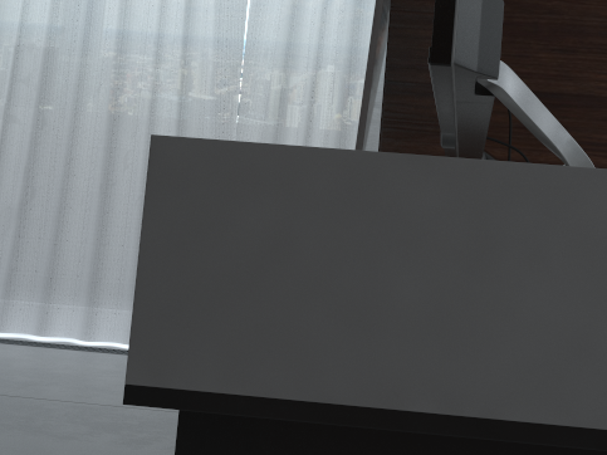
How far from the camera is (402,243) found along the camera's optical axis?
0.82 metres

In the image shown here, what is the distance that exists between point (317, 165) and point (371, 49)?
146 centimetres

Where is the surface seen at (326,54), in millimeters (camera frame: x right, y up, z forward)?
(81, 624, 3982)

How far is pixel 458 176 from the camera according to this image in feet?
2.68

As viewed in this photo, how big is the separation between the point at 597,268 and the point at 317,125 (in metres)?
3.21

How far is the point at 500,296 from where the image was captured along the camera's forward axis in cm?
81

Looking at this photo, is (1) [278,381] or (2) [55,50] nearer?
(1) [278,381]

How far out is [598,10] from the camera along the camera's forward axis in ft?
7.20

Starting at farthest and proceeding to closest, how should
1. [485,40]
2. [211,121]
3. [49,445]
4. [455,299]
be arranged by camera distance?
1. [211,121]
2. [49,445]
3. [485,40]
4. [455,299]

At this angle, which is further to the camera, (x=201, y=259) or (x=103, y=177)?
(x=103, y=177)

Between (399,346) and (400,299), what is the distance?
3 centimetres

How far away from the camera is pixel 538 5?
7.26 feet

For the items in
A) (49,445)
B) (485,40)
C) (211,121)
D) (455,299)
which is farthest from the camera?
(211,121)

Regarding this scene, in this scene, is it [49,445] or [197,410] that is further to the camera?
[49,445]

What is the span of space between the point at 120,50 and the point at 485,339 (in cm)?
340

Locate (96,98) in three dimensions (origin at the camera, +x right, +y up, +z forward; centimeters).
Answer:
(-76, 48, 413)

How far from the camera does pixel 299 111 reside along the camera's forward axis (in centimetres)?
402

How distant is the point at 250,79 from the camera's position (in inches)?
158

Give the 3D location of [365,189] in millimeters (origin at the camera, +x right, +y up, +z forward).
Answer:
(46, 29, 827)

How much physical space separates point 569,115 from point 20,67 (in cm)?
252

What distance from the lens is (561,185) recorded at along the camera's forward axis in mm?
807

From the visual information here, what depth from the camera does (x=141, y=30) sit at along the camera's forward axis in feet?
13.4

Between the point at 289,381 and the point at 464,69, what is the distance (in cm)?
31
